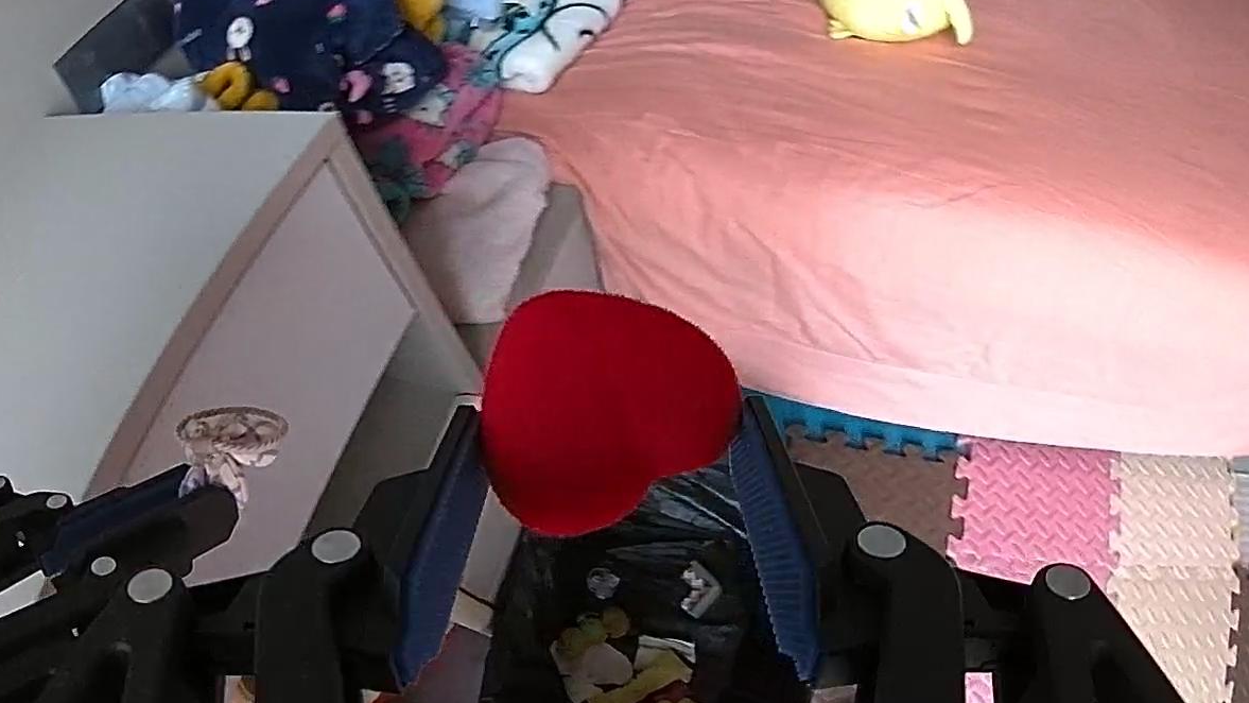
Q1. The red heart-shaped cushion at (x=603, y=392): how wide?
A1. approx. 4.5cm

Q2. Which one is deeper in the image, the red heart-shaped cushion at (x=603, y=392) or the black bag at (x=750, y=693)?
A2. the black bag

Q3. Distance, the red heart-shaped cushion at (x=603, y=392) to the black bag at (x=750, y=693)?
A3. approx. 72.3cm

